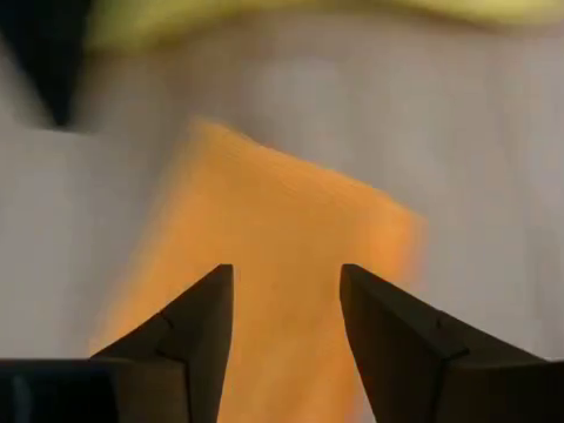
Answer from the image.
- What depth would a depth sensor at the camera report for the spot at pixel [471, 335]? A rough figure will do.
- Depth: 3 inches.
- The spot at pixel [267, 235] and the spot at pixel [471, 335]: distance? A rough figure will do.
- Estimated: 5 inches.
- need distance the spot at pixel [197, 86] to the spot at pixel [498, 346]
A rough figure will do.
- I'd say 7 inches.
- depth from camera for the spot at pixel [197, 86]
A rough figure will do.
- The spot at pixel [197, 86] sits about 8 inches away.
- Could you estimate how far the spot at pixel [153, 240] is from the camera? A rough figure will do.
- I'd say 7 inches.
